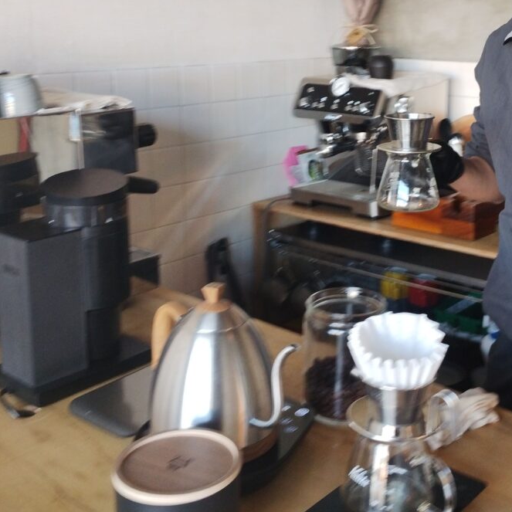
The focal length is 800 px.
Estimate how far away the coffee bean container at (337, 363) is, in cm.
111.9
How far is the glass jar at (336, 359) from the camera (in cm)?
111.9
